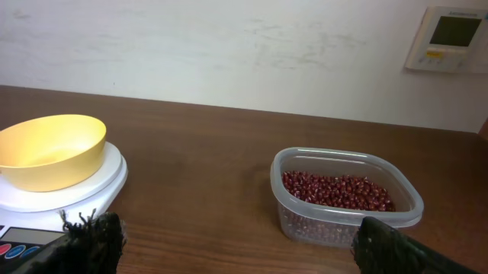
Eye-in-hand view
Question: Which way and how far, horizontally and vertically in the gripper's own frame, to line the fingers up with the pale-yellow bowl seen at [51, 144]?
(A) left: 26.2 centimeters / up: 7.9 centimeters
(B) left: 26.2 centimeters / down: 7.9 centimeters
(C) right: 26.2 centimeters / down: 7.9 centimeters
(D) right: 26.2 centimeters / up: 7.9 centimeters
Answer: B

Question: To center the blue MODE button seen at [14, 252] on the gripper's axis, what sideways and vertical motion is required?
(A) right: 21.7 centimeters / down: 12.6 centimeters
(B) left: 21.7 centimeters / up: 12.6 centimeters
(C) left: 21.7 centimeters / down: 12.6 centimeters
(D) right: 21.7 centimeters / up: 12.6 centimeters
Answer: C

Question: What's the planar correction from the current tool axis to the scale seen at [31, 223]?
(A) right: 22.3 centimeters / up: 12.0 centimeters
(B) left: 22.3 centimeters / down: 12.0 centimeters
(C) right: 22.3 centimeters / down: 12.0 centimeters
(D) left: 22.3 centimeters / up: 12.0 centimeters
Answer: B

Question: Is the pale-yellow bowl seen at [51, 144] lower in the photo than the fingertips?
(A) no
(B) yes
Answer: A

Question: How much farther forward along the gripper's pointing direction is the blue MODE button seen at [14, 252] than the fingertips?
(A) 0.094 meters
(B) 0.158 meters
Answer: A

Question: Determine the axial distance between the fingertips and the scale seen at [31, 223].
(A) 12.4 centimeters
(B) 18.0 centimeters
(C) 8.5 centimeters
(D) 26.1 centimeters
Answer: A

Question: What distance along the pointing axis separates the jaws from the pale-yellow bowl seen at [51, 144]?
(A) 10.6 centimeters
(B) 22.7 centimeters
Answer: B

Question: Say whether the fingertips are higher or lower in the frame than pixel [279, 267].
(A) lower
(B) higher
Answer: B

